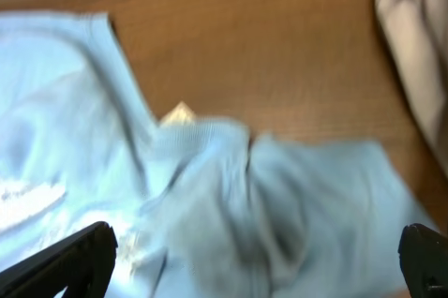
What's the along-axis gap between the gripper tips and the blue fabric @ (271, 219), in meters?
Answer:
0.095 m
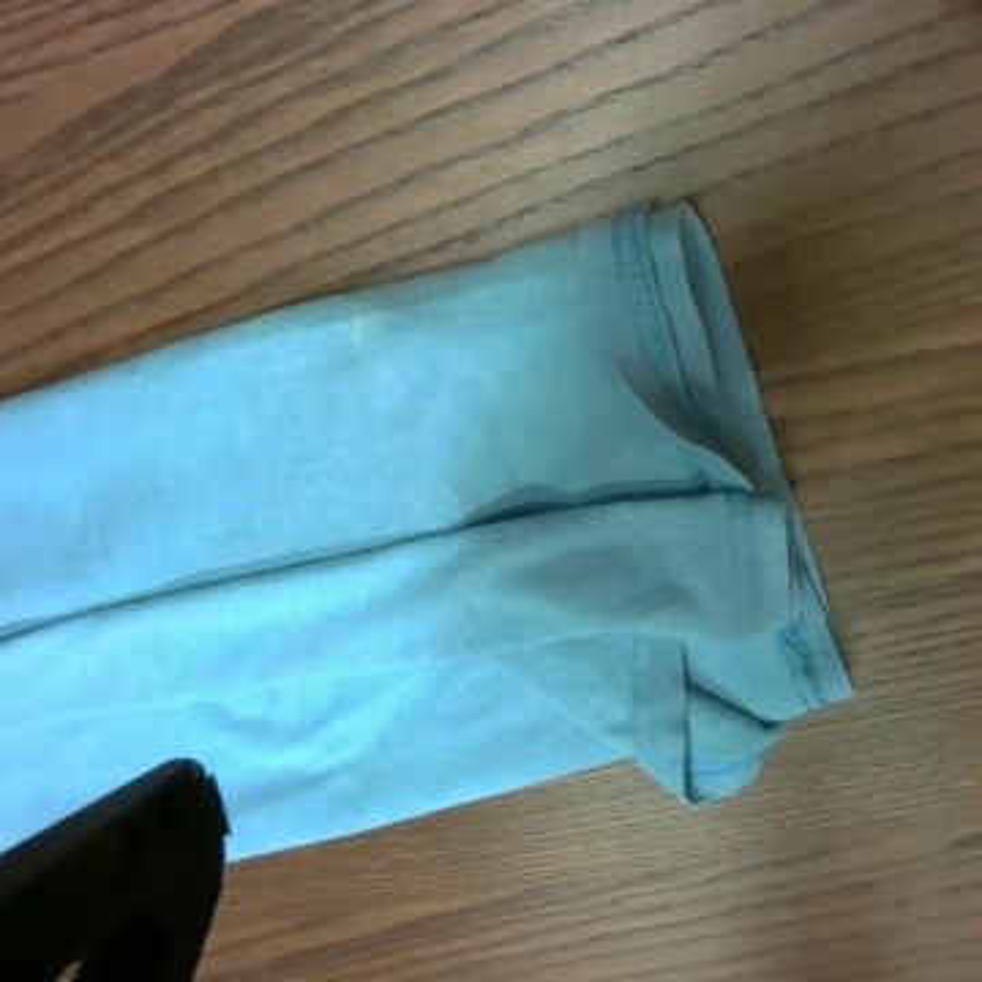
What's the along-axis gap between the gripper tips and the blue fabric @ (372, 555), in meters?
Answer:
0.163 m
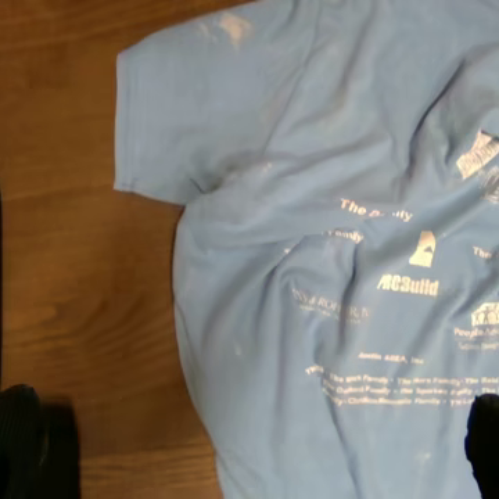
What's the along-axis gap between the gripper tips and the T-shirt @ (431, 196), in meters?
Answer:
0.290 m
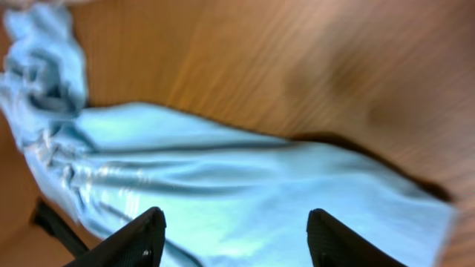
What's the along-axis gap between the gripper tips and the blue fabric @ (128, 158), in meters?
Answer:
0.189 m
